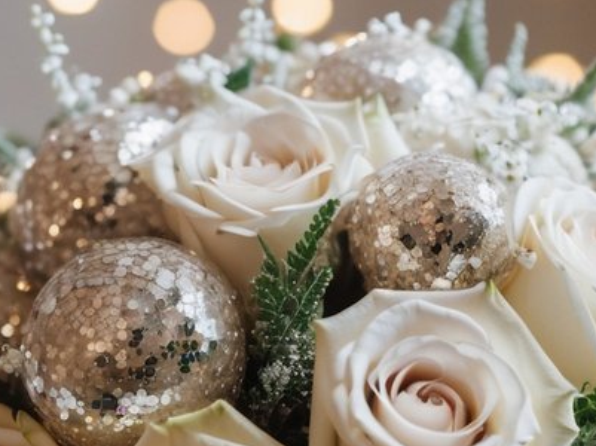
From the image, the width of the sequined sphere ornament at pixel x=130, y=344 is estimated at 5.7 centimeters.
